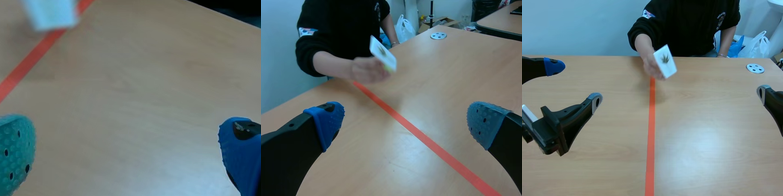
Question: depth of the point at 121,185
Answer in meters. Number only.
Answer: 0.351

Question: Find the depth of the point at 254,164. Answer in meters. Number only.
Answer: 0.097

Question: Estimate depth: the point at 245,62. Answer in meters. Number only.
Answer: 0.526

Question: How far does the camera sit from the point at 182,124, in meters? Number only.
Answer: 0.420

Question: Of the point at 68,174 and the point at 249,132, which one is farther from the camera?
Answer: point at 68,174

Question: i need the depth for the point at 40,189
Answer in meters. Number only.
Answer: 0.337

Question: Tell me how far it is between the point at 254,164 and the point at 182,124. Answer in meters. Number only.
Answer: 0.325

